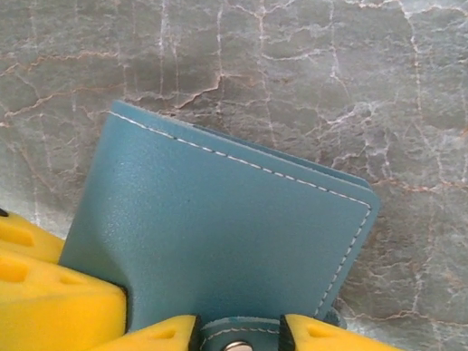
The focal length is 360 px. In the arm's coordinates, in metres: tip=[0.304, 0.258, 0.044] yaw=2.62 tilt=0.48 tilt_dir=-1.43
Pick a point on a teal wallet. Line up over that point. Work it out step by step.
Teal wallet: pixel (232, 231)
Where the gripper would land: (244, 330)
Error right in the image ≈ 0.000 m
Error up in the image ≈ 0.028 m
Image right, in the arm's axes = (cos(yaw), sin(yaw)) = (cos(2.62), sin(2.62)) = (-0.867, 0.498)
Image up, in the arm's axes = (-sin(yaw), cos(yaw)) = (-0.498, -0.867)
Move = error right * image right + error up * image up = 0.000 * (-0.867, 0.498) + 0.028 * (-0.498, -0.867) = (-0.014, -0.024) m
Goal = tip + move = (0.304, 0.258) + (-0.014, -0.024) = (0.290, 0.234) m
Distance to move = sqrt((-0.014)^2 + (-0.024)^2) = 0.028 m
Lined up before moving (within 0.02 m)? 0.028 >= 0.02, so no
